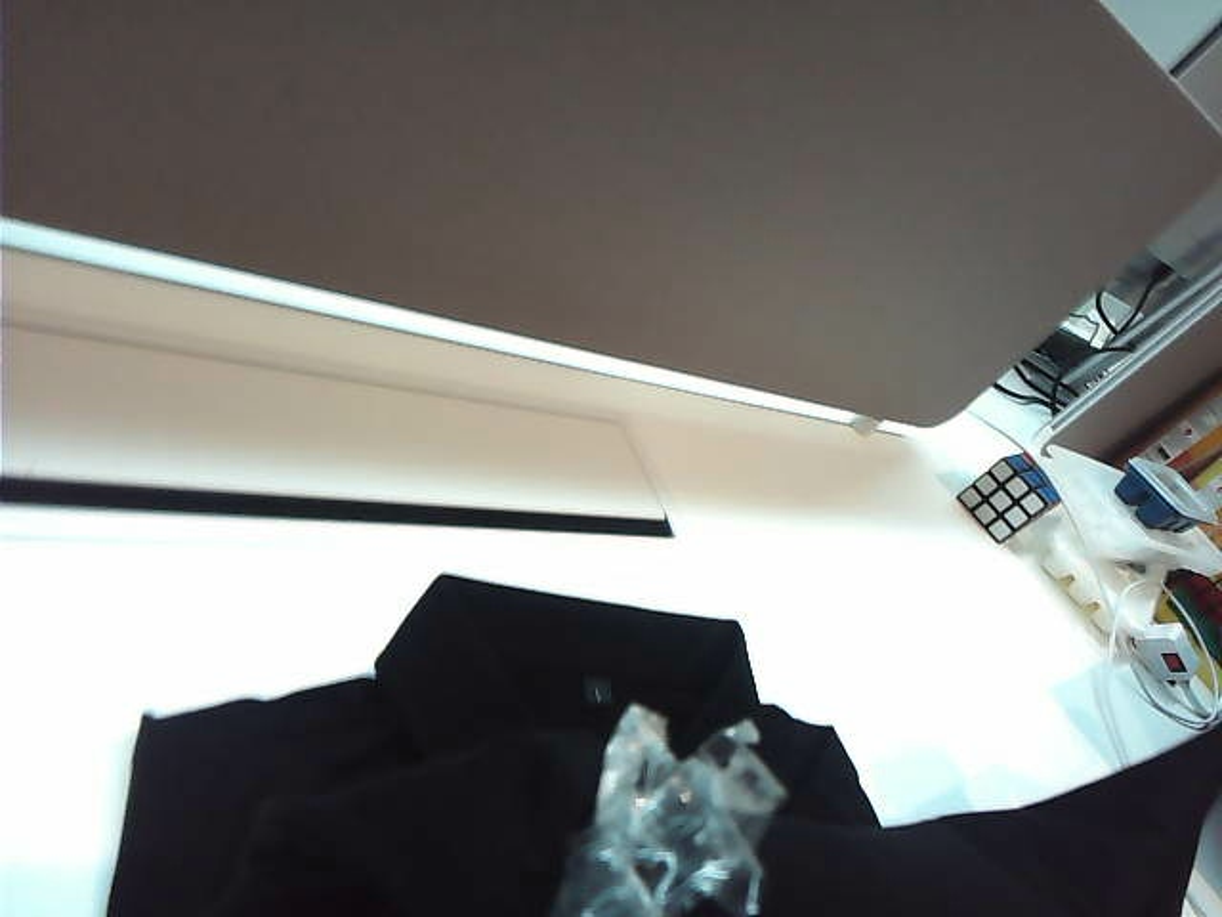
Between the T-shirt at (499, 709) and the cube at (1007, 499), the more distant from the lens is the cube.
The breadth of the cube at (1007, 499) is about 7.4 centimeters.
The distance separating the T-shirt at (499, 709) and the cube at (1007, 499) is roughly 61.3 centimeters.
